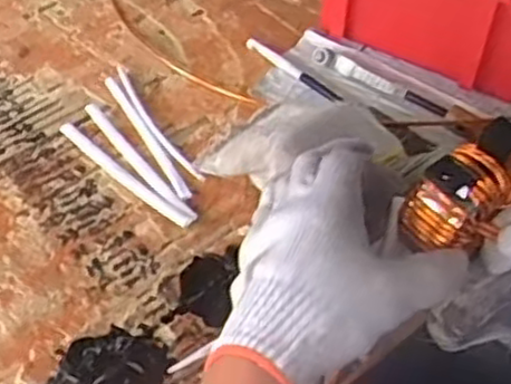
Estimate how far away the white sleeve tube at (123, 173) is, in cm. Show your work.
Opposite edges: (60, 128), (190, 224)
Actual span ~ 13.9 cm
Span in the image = sqrt((190 - 60)**2 + (224 - 128)**2) = 162 px
Focal length ~ 800 px
Distance = focal length * actual span / span in the image = 800 * 13.9 / 162 = 68.6 cm
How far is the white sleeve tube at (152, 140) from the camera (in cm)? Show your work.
Opposite edges: (109, 76), (190, 200)
Actual span ~ 13.2 cm
Span in the image = sqrt((190 - 109)**2 + (200 - 76)**2) = 148 px
Distance = focal length * actual span / span in the image = 800 * 13.2 / 148 = 71.4 cm
